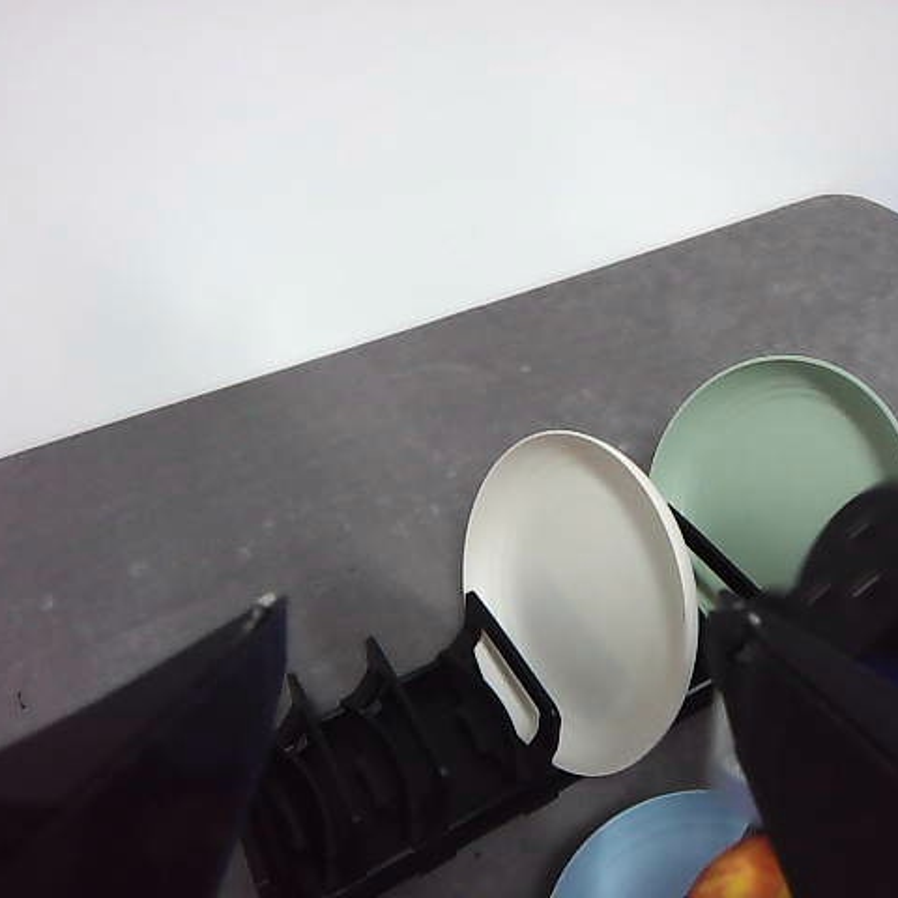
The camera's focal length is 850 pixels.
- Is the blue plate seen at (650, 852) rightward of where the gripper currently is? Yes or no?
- yes
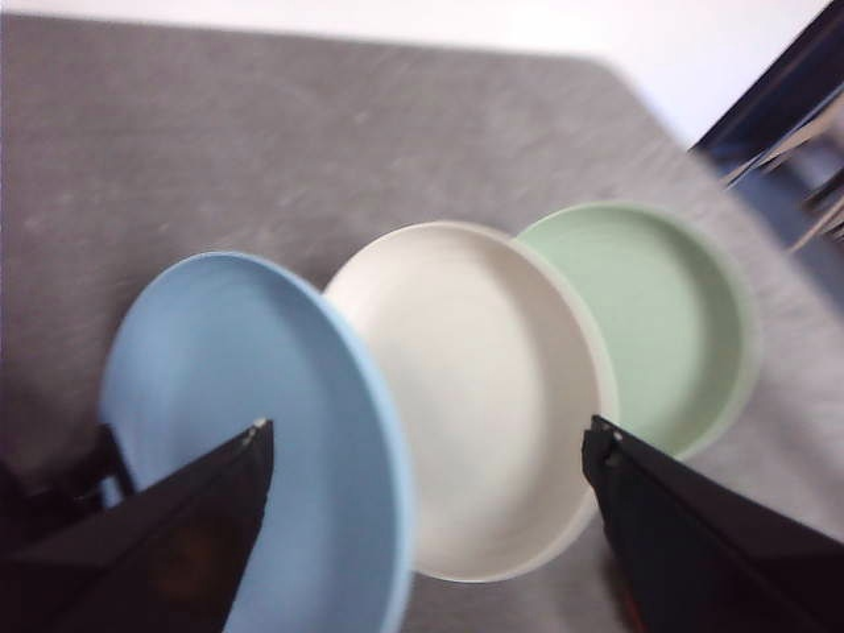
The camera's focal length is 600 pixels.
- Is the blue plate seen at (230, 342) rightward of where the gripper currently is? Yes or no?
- no
